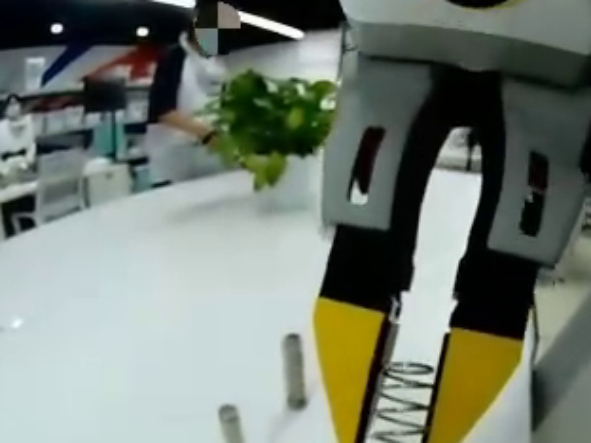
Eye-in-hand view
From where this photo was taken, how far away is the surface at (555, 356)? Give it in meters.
0.274 meters
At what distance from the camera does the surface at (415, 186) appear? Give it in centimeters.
12.2 centimeters
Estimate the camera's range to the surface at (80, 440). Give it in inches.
9.5 inches
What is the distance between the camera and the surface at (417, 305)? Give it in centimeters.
43.5 centimeters
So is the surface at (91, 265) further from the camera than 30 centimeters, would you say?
yes
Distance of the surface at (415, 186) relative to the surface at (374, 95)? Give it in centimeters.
3.2 centimeters
